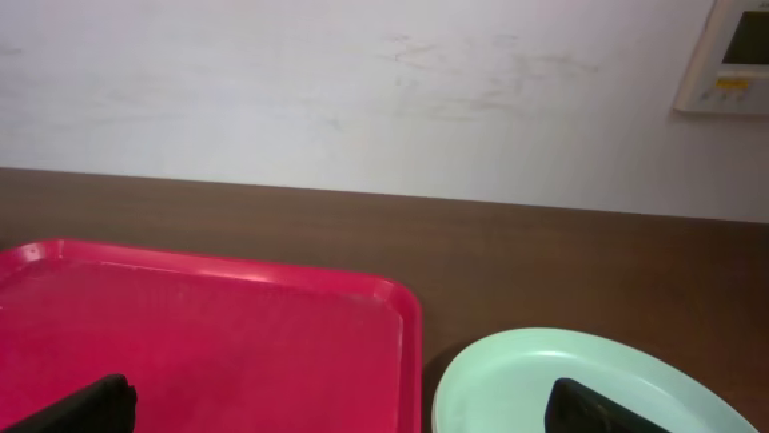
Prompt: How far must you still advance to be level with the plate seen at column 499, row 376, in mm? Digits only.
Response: 169

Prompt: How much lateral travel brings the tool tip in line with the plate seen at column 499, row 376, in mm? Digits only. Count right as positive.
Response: 114

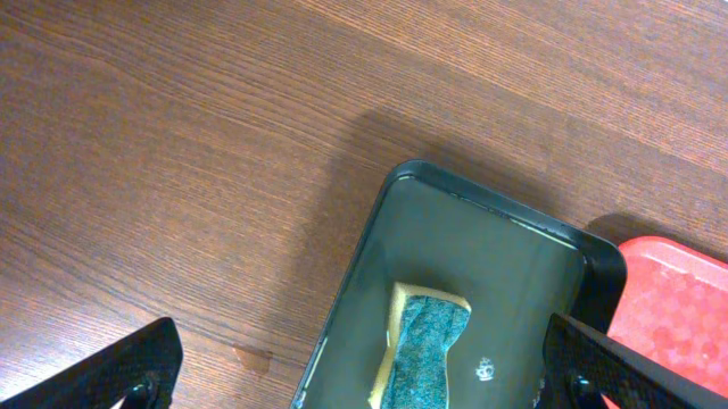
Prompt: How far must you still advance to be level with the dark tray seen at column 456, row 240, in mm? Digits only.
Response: 181

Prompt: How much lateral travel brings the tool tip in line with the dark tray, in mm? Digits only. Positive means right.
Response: 73

